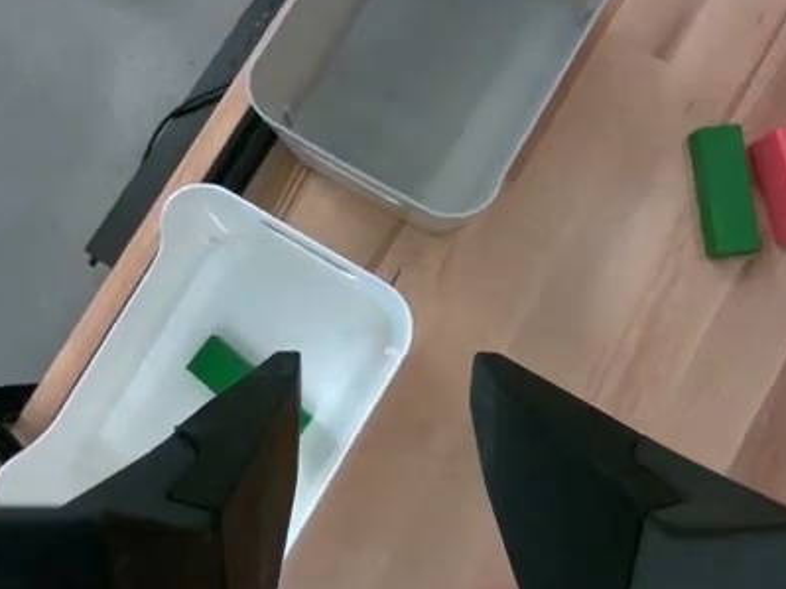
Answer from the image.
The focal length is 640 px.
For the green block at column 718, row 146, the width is 3 centimeters.
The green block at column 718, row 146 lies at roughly 36 centimeters from the camera.
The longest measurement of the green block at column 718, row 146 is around 7 centimeters.
